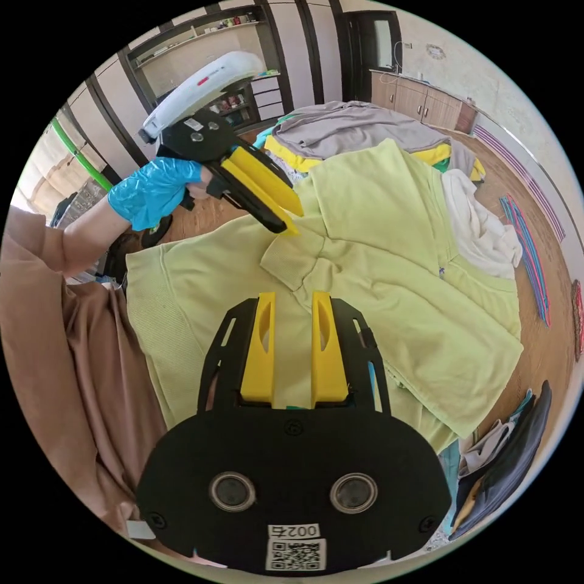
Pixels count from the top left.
> Estimate the camera's range to pixel (417, 307). Give it in centimetres. Digits only.
24.3
> Camera-to-pixel (152, 326) range (centimetres)? Digits only.
19.3
> what depth is pixel (288, 326) at
Give it in centimetres. Digits only.
25.2
> Distance of pixel (198, 426) from the lens (centimetres)? Digits only.
4.1
> Camera distance of pixel (418, 200) (centimetres)? Digits only.
27.5
> pixel (342, 266) further than 70 cm from cam
No
